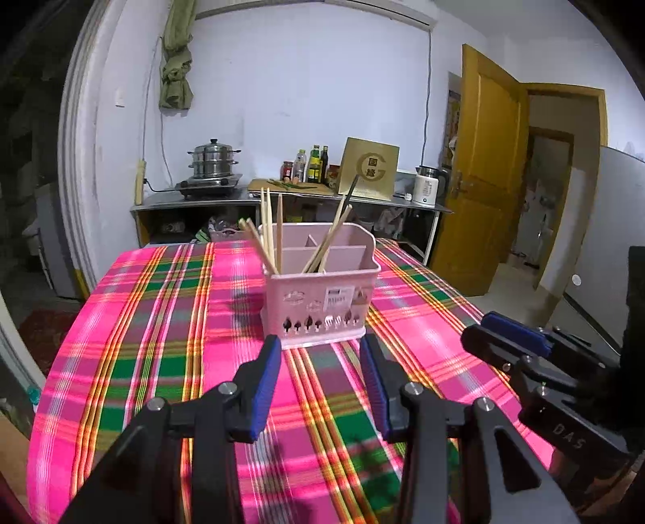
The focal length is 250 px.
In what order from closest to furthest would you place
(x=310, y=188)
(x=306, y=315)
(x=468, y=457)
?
(x=468, y=457) < (x=306, y=315) < (x=310, y=188)

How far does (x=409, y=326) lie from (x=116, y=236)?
1288mm

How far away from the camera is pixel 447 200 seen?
4.521 ft

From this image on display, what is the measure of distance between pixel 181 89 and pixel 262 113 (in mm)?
592

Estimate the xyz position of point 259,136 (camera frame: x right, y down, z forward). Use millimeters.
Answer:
(-387, -912, 1392)

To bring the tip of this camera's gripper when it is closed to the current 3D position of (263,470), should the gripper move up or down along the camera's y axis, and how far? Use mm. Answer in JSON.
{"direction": "down", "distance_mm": 143}

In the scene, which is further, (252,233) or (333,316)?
(333,316)

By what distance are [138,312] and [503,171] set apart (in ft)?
7.11

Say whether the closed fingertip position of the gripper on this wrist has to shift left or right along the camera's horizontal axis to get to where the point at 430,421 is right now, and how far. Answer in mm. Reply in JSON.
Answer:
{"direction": "right", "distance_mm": 34}

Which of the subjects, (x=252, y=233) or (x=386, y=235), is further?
(x=386, y=235)

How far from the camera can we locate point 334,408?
245mm

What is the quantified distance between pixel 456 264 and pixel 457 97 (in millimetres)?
1381

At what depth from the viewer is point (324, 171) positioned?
1.53 m

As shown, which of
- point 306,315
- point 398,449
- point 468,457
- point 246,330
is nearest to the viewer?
point 468,457

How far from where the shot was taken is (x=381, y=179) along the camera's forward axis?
121.6 centimetres

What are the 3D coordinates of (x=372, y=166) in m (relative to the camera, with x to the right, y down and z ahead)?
(0.275, -0.570, 1.173)

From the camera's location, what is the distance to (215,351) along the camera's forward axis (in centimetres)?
29.7

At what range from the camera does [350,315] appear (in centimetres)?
33.5

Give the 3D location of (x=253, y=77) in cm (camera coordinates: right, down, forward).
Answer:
(-42.5, -128.9, 117.5)

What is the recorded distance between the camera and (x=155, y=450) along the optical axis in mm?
45

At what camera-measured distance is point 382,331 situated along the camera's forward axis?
0.37m

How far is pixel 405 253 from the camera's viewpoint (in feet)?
2.17

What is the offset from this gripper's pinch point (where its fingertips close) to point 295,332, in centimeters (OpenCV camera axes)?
(-3.1, 3.9, 19.1)

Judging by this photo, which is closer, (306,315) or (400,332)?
(306,315)

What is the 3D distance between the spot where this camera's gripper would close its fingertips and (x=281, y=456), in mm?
152

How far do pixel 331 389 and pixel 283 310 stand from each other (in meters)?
0.11

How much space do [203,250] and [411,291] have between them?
488mm
